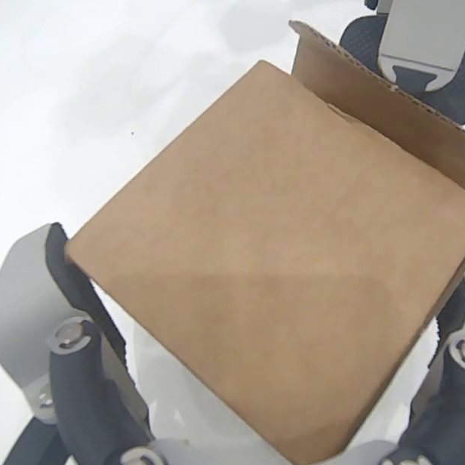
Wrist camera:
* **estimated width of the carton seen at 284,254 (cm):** 9
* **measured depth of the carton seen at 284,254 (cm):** 9
